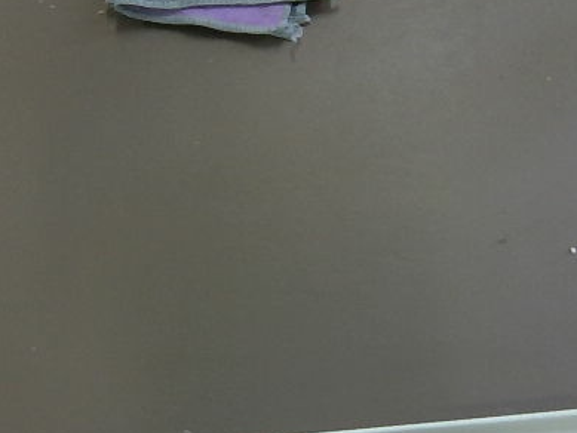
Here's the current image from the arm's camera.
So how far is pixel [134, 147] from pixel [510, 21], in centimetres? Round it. about 24 cm
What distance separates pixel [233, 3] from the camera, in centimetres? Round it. about 42 cm
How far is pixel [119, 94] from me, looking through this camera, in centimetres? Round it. about 42 cm
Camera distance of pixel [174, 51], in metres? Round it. about 0.42 m
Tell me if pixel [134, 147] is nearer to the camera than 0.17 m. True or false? false
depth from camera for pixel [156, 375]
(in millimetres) about 364 mm
